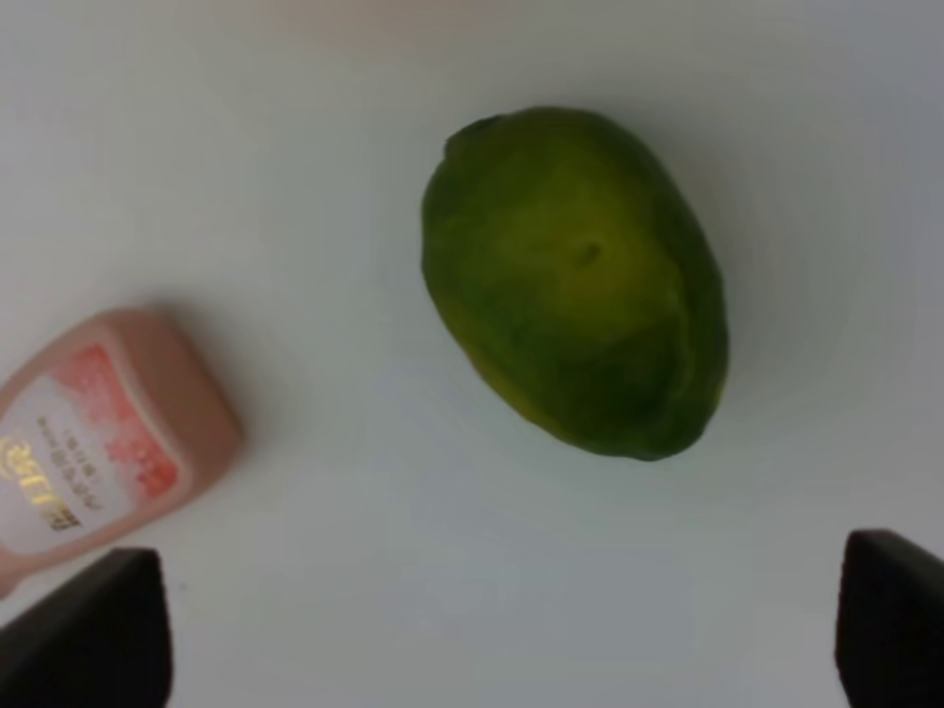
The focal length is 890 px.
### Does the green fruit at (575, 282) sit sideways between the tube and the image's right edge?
yes

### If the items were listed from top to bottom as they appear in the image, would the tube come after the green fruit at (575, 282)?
yes

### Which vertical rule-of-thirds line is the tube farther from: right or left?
right

